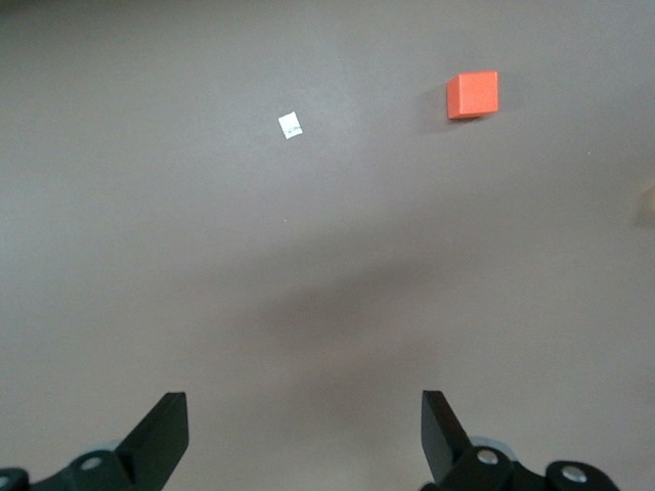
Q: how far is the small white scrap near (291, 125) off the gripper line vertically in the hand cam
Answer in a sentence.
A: In the wrist view, the vertical jog that puts the tool tip in line with the small white scrap near (291, 125) is 0.199 m up.
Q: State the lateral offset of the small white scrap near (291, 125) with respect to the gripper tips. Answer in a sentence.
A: Compared with the fingertips, the small white scrap near (291, 125) sits off to the side by 0.044 m to the left.
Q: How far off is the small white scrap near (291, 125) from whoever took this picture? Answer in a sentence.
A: The estimated depth of the small white scrap near (291, 125) from the camera is 0.541 m.
